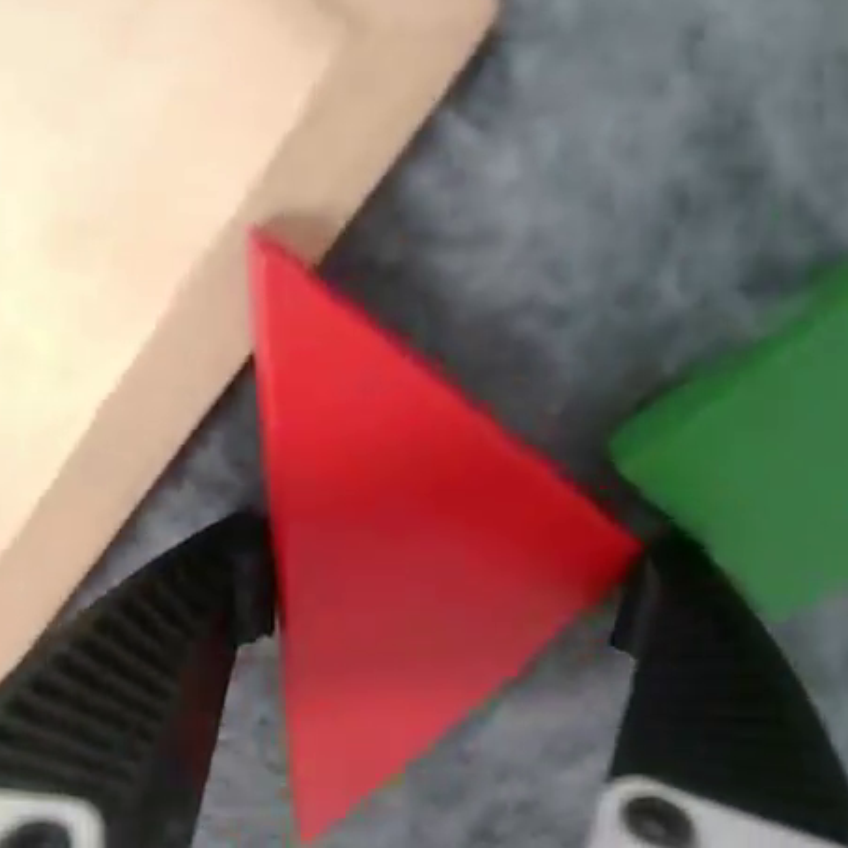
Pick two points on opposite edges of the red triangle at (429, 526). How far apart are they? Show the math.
Physical size ≈ 4.1 cm
Edge pixels: (275, 539), (599, 512)
Apparent size = sqrt((599 - 275)^2 + (539 - 512)^2) = 325 px
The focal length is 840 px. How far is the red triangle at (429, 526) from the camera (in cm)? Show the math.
Distance from the camera = focal length * physical size / apparent size = 840 * 4.1 / 325 = 10.6 cm
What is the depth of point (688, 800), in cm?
7.3
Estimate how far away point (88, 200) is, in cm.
9.8
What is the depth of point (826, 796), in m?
0.075
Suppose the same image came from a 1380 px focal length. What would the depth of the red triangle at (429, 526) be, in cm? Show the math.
Distance from the camera = focal length * physical size / apparent size = 1380 * 4.1 / 325 = 17.4 cm
